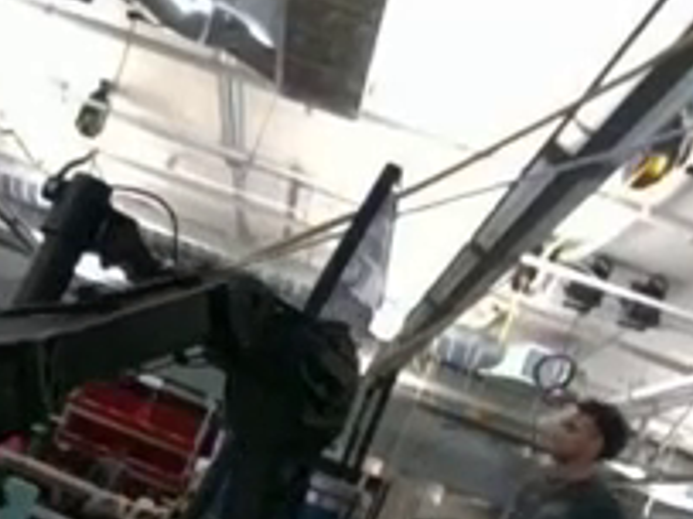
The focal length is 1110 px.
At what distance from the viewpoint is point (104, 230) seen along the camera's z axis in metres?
1.085

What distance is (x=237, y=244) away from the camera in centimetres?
505.8

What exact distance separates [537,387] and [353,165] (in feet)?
4.054

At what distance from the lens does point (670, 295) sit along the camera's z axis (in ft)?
16.373

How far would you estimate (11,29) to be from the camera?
4.744 metres

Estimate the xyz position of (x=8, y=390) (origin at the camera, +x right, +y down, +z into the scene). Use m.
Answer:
(-0.166, 0.064, 0.527)

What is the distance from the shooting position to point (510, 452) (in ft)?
16.193

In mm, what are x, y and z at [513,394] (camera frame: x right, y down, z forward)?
(684, 590, 5045)

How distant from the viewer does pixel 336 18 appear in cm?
354.5

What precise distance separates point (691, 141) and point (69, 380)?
12.104 ft

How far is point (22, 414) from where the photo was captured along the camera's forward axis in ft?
1.757

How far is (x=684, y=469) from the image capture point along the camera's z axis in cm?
499.0

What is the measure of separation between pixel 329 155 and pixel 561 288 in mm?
1150

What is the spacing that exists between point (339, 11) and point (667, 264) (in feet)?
6.988

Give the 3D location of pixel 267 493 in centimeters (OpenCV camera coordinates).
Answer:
(-4.9, 14.3, 67.8)

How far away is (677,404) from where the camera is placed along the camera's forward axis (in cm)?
495.8
